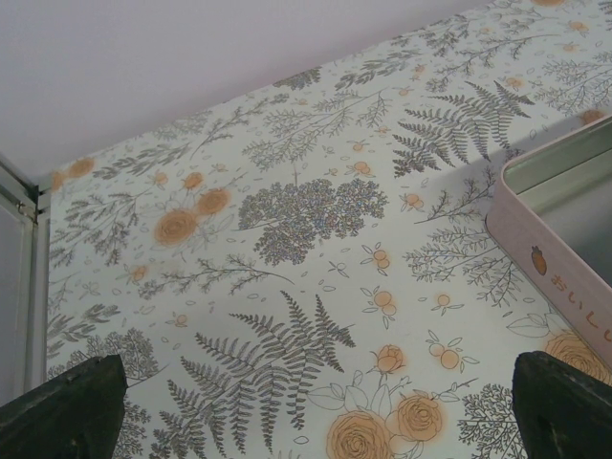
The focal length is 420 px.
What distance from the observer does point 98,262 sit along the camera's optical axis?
368 mm

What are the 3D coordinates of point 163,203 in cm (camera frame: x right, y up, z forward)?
(-13.7, 2.5, 39.6)

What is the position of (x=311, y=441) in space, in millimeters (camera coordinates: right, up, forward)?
(3, -132, 257)

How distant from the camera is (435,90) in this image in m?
0.42

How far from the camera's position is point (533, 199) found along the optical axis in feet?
1.06

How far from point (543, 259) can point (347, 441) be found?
0.17 meters

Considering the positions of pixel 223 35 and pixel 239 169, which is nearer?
pixel 239 169

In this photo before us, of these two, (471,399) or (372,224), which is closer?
(471,399)

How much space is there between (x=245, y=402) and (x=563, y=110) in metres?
0.37

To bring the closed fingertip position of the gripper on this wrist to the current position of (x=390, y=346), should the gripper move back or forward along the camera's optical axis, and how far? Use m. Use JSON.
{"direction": "forward", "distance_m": 0.186}

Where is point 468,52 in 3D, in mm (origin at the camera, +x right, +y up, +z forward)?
(175, 192, 443)

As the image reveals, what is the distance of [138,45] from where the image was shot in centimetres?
41.0

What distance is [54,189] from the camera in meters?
0.44

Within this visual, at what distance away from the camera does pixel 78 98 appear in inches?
16.88

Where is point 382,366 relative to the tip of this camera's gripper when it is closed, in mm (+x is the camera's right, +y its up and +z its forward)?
(48, -57, 179)

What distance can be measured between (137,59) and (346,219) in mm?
274

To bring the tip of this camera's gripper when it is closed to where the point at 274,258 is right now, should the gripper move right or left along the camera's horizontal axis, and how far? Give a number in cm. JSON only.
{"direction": "left", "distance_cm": 2.8}

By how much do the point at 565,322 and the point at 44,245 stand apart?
45.6 centimetres

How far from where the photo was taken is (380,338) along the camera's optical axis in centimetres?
28.6

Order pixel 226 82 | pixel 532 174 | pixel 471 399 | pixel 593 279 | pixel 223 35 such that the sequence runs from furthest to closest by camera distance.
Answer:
pixel 226 82
pixel 223 35
pixel 532 174
pixel 471 399
pixel 593 279

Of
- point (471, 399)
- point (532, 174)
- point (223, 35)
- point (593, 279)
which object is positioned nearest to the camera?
point (593, 279)

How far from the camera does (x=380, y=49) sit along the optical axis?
47.5cm

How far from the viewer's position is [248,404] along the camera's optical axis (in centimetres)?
27.6

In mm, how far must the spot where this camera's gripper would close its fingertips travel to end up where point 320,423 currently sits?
189

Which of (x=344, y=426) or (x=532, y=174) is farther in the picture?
(x=532, y=174)

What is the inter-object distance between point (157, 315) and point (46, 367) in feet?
0.31

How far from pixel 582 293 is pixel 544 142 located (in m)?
0.17
